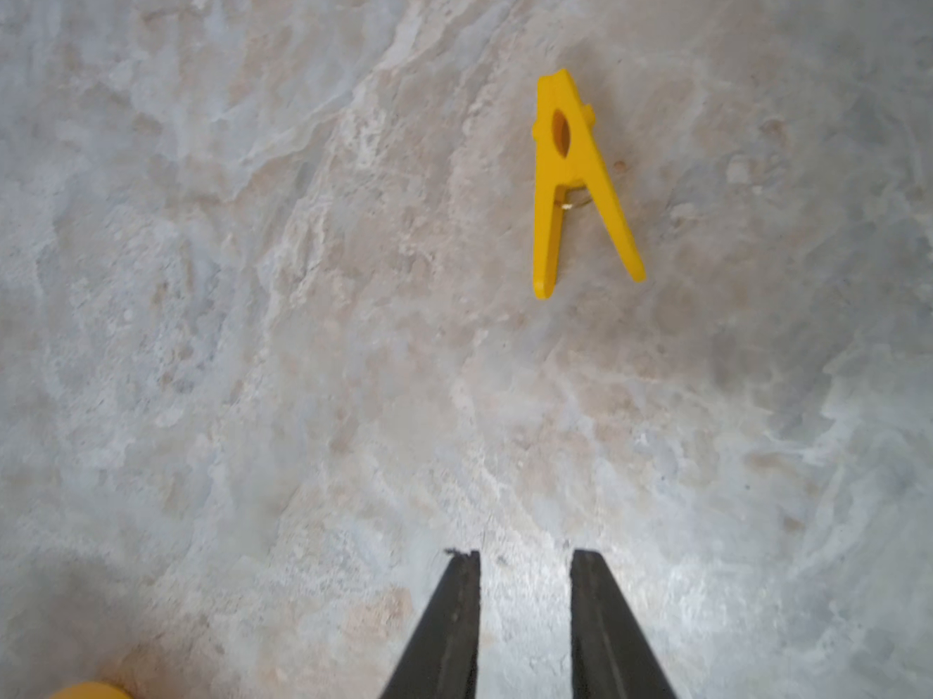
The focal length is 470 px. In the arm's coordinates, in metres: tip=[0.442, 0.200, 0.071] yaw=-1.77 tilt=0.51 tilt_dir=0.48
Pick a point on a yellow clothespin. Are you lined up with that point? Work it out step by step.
Yellow clothespin: pixel (570, 167)
Going straight down, the gripper lands at: (584, 466)
Gap right in the image: about -0.002 m
Gap up in the image: about 0.081 m
Image right, in the arm's axes = (cos(yaw), sin(yaw)) = (cos(-1.77), sin(-1.77)) = (-0.198, -0.980)
Image up, in the arm's axes = (-sin(yaw), cos(yaw)) = (0.980, -0.198)
Move = gap right * image right + gap up * image up = -0.002 * (-0.198, -0.980) + 0.081 * (0.980, -0.198) = (0.080, -0.014) m
Target = tip + move = (0.442, 0.200) + (0.080, -0.014) = (0.522, 0.186) m
Length of the move = sqrt(0.080^2 + (-0.014)^2) = 0.081 m
Lined up (within 0.02 m)? 0.081 >= 0.02, so no
